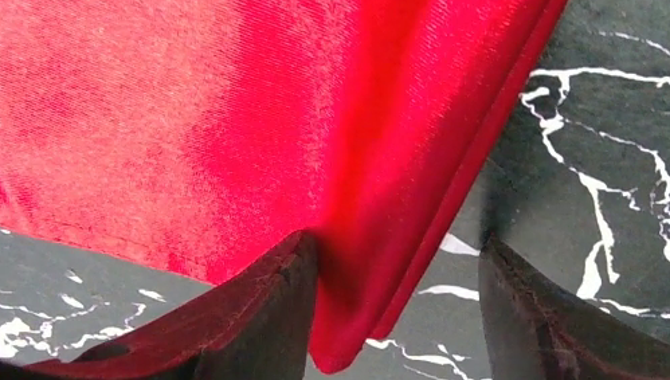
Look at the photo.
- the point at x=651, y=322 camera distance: 15.2 cm.
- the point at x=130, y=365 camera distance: 6.9 cm.
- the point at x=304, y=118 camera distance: 12.9 cm.
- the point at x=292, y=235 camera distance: 14.4 cm.
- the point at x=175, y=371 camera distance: 6.5 cm.
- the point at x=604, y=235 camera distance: 13.8 cm.
